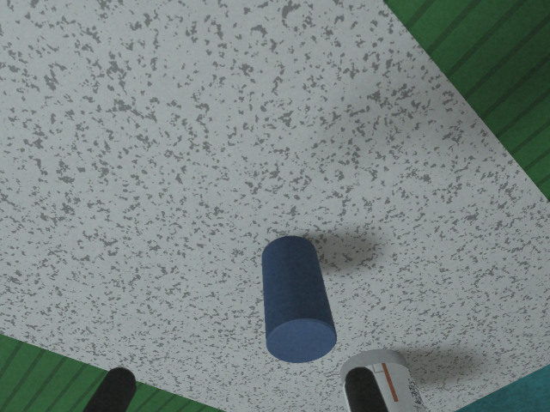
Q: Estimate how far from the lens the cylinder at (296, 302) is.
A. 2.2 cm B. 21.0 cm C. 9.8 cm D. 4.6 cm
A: B
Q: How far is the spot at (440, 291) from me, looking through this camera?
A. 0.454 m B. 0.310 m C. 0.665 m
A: B
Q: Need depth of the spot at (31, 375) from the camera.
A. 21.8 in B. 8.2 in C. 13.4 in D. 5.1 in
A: C
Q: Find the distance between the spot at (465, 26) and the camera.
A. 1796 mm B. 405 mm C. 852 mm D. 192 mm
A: D
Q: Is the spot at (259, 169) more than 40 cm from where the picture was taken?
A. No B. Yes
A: A
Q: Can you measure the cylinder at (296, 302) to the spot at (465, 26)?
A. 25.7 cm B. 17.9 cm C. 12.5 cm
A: B
